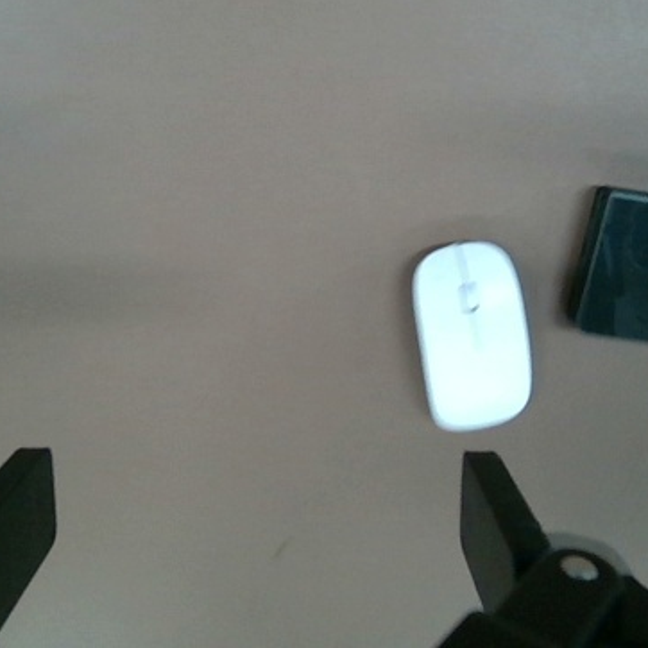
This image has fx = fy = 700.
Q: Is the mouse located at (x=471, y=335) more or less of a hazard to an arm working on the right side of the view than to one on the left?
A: more
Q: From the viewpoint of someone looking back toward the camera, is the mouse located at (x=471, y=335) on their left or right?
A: left
